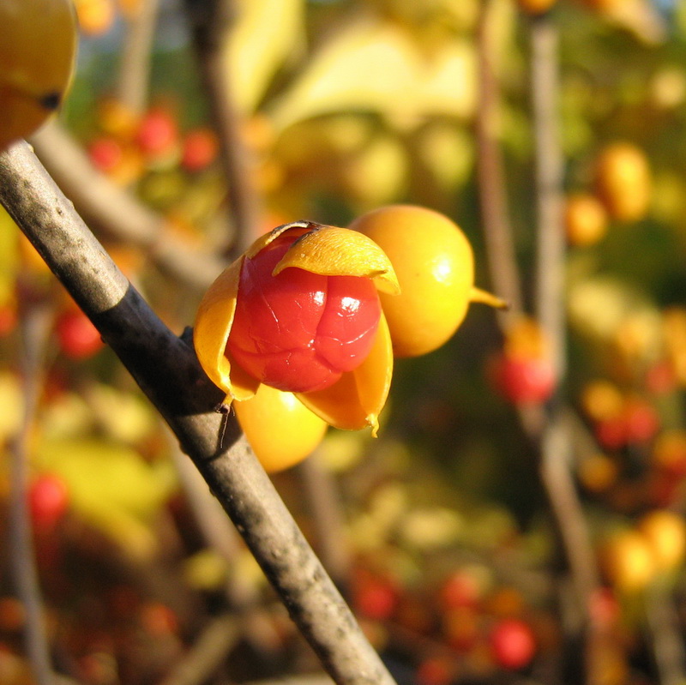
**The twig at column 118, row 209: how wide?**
0.004 meters

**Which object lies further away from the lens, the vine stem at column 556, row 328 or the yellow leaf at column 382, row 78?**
the yellow leaf

